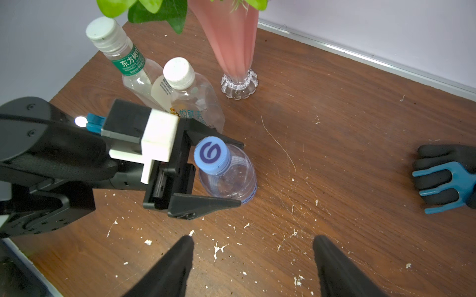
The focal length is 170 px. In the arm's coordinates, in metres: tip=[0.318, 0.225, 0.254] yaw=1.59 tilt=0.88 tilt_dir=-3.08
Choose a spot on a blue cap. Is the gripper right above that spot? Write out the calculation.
Blue cap: at (211, 155)
Spot straight below the gripper: (252, 233)
Gap right in the picture: about -0.040 m
Gap up in the picture: about 0.072 m
Picture right, in the arm's axes = (cos(yaw), sin(yaw)) = (cos(1.59), sin(1.59)) = (-0.019, 1.000)
Picture up, in the arm's axes = (-sin(yaw), cos(yaw)) = (-1.000, -0.019)
Move = gap right * picture right + gap up * picture up = -0.040 * (-0.019, 1.000) + 0.072 * (-1.000, -0.019) = (-0.071, -0.041) m
New position = tip + move = (0.318, 0.225) + (-0.071, -0.041) = (0.247, 0.184) m
Length of the move = sqrt((-0.071)^2 + (-0.041)^2) = 0.082 m
Lined up (within 0.02 m)? 0.082 >= 0.02, so no
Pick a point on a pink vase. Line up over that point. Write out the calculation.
Pink vase: at (231, 38)
Spot straight below the gripper: (252, 233)
Gap right in the picture: about -0.030 m
Gap up in the picture: about 0.261 m
Picture right, in the arm's axes = (cos(yaw), sin(yaw)) = (cos(1.59), sin(1.59)) = (-0.019, 1.000)
Picture up, in the arm's axes = (-sin(yaw), cos(yaw)) = (-1.000, -0.019)
Move = gap right * picture right + gap up * picture up = -0.030 * (-0.019, 1.000) + 0.261 * (-1.000, -0.019) = (-0.260, -0.035) m
New position = tip + move = (0.318, 0.225) + (-0.260, -0.035) = (0.058, 0.190) m
Length of the move = sqrt((-0.260)^2 + (-0.035)^2) = 0.262 m
Lined up to begin with (within 0.02 m)? 0.262 >= 0.02, so no
